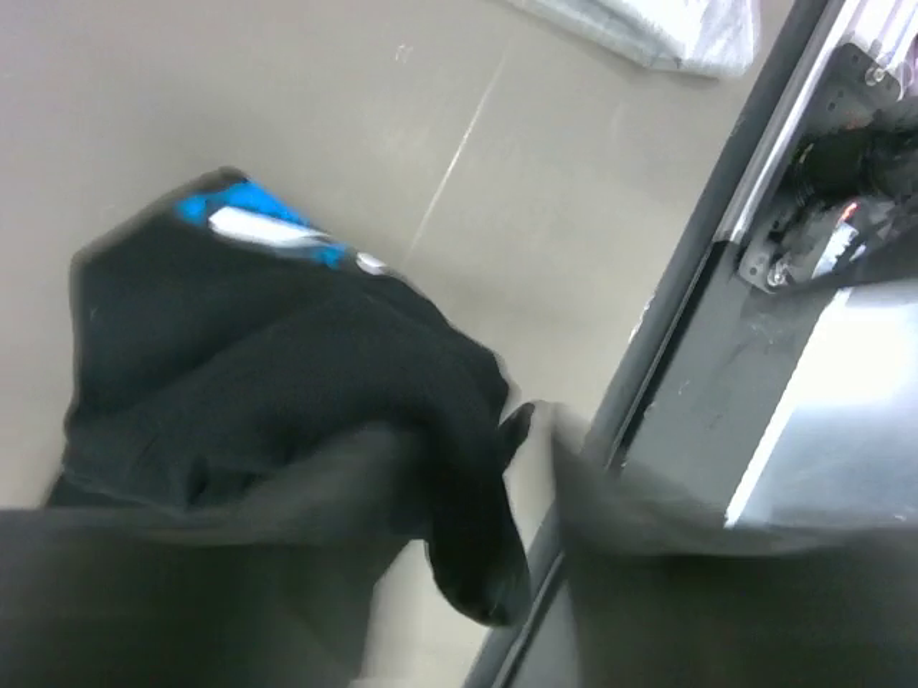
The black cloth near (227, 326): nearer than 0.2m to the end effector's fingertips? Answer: yes
